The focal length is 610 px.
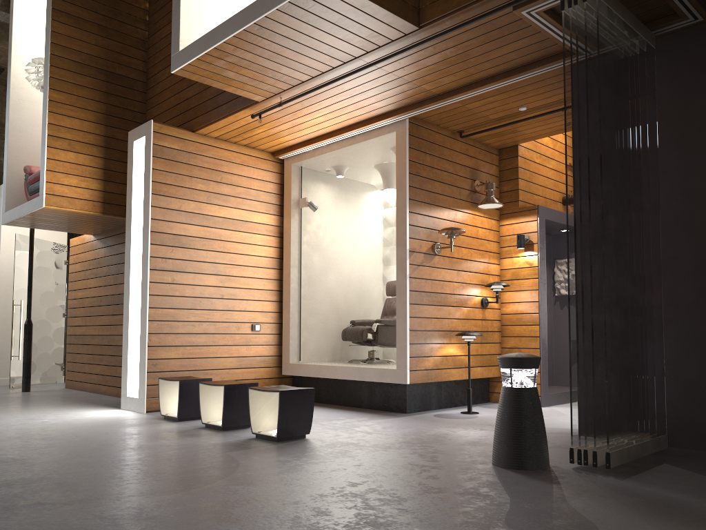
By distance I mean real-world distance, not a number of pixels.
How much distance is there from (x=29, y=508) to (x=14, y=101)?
6.90 m

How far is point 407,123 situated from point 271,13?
2.26 metres

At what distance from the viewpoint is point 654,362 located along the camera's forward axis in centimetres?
417

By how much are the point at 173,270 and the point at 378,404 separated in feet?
8.65

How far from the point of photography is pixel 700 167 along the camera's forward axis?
4393mm

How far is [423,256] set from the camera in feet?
20.8

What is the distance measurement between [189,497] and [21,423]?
3.35 metres

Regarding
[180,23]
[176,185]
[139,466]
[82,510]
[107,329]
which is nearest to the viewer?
[82,510]

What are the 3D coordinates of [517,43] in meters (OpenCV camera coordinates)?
(1.28, -1.95, 4.74)

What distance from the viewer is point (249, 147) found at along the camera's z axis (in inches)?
289

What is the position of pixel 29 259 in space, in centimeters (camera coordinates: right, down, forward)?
(-462, -52, 871)

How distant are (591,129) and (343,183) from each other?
15.4 ft

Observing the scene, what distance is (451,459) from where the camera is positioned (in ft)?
13.1

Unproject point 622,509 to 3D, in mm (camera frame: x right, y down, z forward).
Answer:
(1254, 994, 2838)

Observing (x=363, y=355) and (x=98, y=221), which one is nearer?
(x=98, y=221)

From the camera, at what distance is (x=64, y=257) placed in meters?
10.3

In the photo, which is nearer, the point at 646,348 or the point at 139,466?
the point at 139,466

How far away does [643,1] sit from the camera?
13.6 ft

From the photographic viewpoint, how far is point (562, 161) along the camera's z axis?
8046 millimetres

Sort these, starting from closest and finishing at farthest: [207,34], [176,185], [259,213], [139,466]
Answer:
[139,466], [207,34], [176,185], [259,213]

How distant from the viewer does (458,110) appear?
615cm

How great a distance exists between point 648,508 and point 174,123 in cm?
629

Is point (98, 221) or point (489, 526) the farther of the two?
point (98, 221)
